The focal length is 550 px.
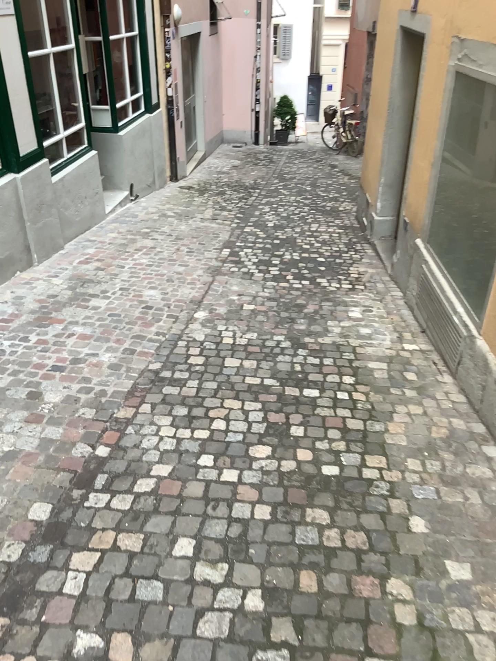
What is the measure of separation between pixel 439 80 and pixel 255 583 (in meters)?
3.41

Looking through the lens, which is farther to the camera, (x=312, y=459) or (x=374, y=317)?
(x=374, y=317)

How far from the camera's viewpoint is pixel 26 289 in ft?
14.1

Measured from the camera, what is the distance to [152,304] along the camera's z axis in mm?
4105

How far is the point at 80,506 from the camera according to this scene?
2217mm

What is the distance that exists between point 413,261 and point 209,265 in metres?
1.73

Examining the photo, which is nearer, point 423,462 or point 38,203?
point 423,462

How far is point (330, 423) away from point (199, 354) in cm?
104

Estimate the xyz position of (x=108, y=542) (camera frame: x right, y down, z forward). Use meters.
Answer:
(-0.52, 0.82, 2.05)

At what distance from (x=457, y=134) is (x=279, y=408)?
77.4 inches

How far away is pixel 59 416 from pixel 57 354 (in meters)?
0.68

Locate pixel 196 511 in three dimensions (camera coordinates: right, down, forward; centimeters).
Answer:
(-20, 76, 221)

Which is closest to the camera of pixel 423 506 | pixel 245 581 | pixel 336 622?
pixel 336 622

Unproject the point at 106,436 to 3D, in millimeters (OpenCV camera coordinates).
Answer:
(-683, 548, 2660)

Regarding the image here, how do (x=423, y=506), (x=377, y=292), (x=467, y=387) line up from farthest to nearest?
1. (x=377, y=292)
2. (x=467, y=387)
3. (x=423, y=506)

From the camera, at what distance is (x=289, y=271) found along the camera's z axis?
4.86 metres

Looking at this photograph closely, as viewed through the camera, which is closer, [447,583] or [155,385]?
[447,583]

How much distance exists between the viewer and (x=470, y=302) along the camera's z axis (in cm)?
316

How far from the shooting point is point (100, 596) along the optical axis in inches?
72.2

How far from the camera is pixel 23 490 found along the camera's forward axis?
2.29m

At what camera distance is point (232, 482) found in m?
2.38

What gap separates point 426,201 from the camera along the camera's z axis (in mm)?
4082

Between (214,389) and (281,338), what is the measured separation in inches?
31.5
